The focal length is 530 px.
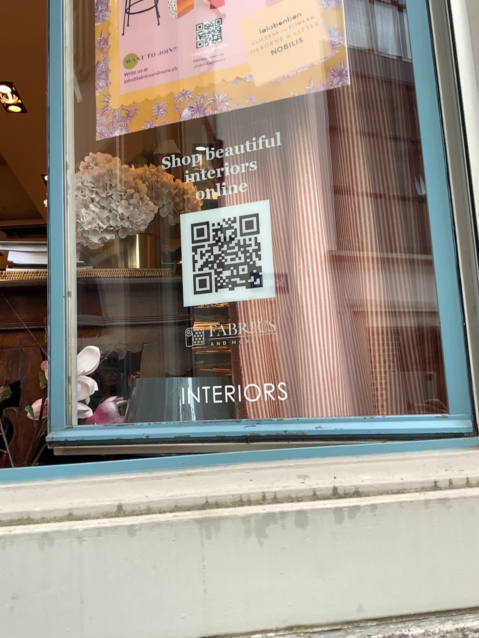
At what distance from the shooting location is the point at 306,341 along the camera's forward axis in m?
1.17

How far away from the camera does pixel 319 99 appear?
1288 millimetres

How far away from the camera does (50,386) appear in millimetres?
1193

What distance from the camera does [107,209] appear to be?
56.9 inches

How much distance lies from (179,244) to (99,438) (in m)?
0.46

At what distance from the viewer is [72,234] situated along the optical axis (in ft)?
4.20

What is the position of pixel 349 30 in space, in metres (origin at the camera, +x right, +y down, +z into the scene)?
(0.27, -0.68, 1.28)

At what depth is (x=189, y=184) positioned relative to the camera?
1.22m

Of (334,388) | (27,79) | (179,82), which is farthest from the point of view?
(27,79)

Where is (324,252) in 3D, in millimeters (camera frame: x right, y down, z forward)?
(188, -132, 1166)

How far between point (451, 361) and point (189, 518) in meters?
0.53

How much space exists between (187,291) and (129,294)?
389 millimetres

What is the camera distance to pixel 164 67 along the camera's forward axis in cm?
123

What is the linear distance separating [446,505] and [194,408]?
2.01 feet

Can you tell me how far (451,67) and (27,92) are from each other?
10.9 feet

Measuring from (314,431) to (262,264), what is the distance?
352 millimetres

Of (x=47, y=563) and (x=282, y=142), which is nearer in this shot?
(x=47, y=563)

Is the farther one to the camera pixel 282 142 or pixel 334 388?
pixel 282 142

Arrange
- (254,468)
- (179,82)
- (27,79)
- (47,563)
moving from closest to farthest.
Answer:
(47,563)
(254,468)
(179,82)
(27,79)

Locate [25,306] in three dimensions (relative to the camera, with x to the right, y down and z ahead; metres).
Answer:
(-0.58, -0.02, 1.45)

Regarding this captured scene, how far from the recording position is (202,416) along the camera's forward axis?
1180 mm

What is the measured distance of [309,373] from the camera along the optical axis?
1.17 meters

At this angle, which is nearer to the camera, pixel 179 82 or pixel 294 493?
pixel 294 493
